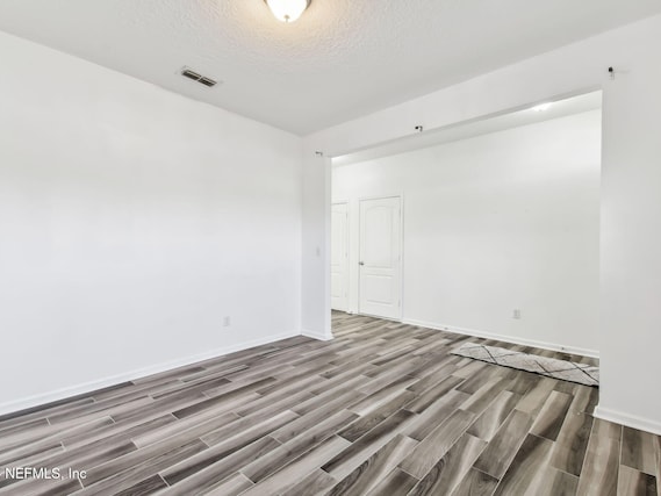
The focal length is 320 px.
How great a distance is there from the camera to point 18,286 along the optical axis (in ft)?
8.29

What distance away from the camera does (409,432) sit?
2239 millimetres

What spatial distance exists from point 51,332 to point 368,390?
2.70m

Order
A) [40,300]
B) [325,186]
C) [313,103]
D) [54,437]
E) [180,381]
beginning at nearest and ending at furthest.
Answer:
[54,437]
[40,300]
[180,381]
[313,103]
[325,186]

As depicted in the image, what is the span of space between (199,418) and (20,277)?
179 cm

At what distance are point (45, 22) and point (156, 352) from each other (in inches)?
113

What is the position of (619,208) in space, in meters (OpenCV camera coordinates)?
(2.10, -0.29, 2.36)

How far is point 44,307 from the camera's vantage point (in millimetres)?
2637

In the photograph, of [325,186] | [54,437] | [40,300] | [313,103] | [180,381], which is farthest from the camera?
[325,186]

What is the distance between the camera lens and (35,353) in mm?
2597

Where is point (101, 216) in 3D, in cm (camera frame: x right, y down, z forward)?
(-206, -28, 292)

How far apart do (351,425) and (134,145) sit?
124 inches

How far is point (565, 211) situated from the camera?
13.1 feet

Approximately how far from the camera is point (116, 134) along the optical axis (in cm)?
302

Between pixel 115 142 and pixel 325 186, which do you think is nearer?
pixel 115 142

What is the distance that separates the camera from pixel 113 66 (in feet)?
9.57

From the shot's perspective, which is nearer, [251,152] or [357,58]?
[357,58]

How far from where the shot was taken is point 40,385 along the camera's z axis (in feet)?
8.58

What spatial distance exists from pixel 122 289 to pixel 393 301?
4012mm

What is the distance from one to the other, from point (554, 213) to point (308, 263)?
128 inches

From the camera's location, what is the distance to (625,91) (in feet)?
7.70

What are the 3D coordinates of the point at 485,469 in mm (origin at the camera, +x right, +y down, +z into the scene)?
(885, 1271, 1862)
